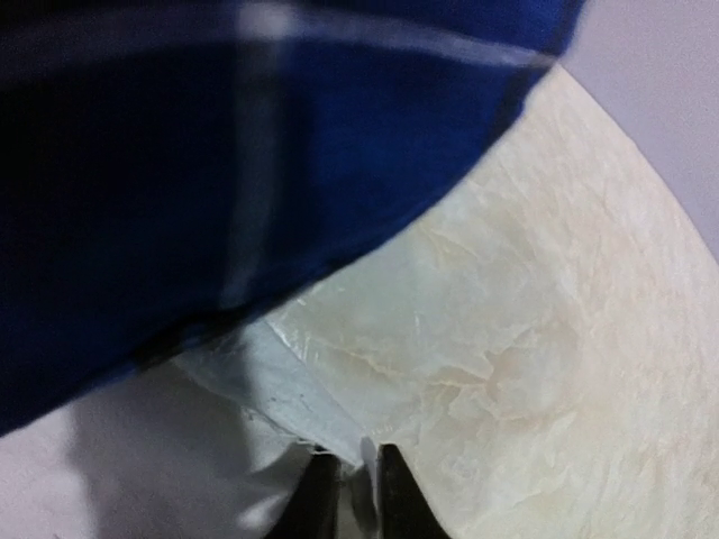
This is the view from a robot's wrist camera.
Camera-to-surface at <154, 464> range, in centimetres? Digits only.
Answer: 9.1
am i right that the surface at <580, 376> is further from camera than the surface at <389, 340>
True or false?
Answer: true
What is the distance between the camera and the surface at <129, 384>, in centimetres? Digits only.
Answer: 9.4
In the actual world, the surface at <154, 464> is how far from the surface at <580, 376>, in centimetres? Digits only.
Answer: 17.2
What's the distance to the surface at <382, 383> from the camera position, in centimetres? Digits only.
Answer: 12.0
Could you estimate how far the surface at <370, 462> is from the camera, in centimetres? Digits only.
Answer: 11.2
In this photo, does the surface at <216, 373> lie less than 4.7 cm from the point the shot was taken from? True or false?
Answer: false
